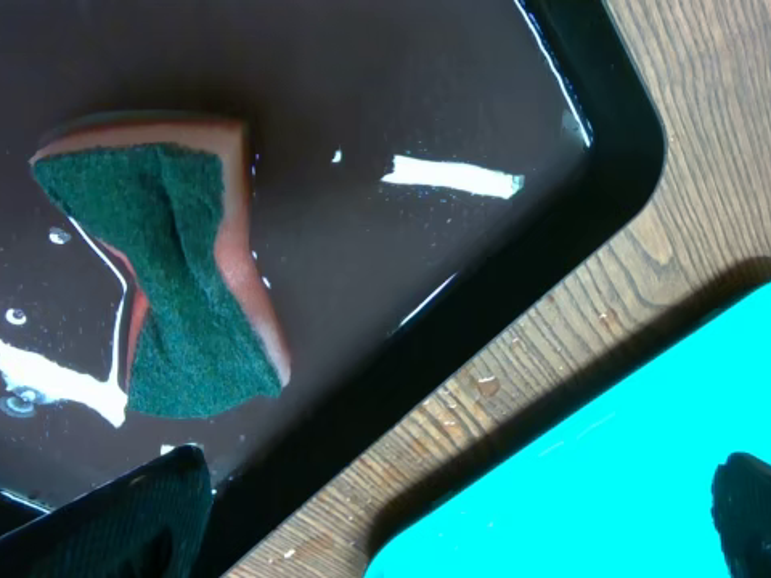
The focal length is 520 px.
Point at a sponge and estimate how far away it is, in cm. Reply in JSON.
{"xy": [145, 179], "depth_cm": 13.9}
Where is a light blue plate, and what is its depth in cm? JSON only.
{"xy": [591, 508], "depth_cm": 31.8}
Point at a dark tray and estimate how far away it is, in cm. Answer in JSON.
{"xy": [405, 267], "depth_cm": 20.6}
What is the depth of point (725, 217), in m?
0.260
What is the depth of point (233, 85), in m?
0.161
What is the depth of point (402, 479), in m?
0.259
